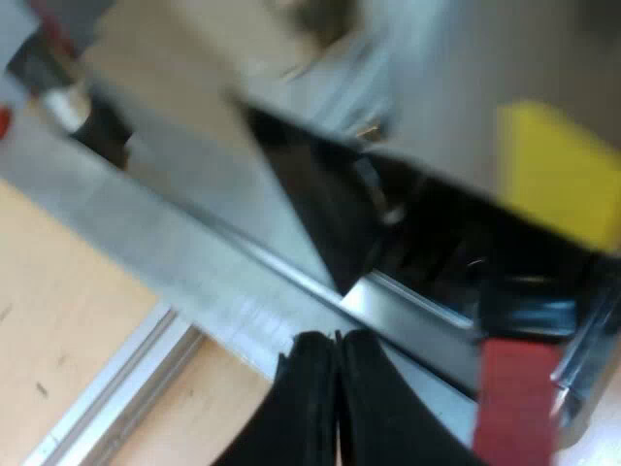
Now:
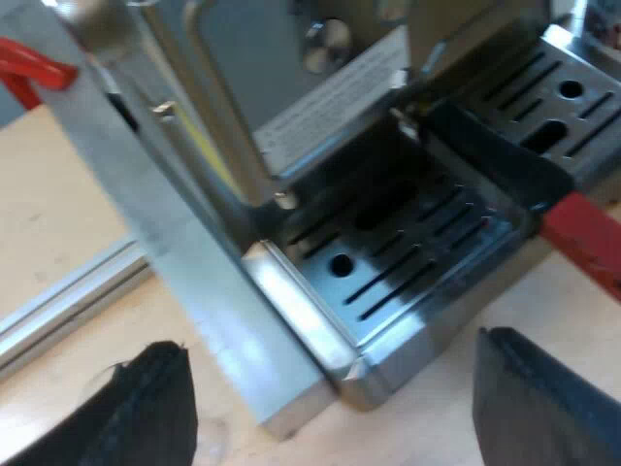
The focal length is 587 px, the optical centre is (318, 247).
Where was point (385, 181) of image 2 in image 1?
hidden
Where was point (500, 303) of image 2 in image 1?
out of view
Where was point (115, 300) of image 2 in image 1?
[163, 393]
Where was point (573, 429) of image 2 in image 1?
on the gripper
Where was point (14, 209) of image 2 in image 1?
out of view
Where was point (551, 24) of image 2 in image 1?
out of view
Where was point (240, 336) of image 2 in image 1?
hidden
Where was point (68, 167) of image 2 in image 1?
[28, 236]
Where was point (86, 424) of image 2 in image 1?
on the gripper
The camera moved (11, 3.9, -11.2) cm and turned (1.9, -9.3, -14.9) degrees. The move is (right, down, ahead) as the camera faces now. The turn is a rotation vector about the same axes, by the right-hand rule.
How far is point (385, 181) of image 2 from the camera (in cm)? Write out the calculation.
Match in image 1: hidden, so can't triangulate
Depth by eye ≈ 43.1 cm
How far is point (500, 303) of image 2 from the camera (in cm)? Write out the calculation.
Match in image 1: out of view, so can't triangulate
Depth by eye ≈ 42.4 cm
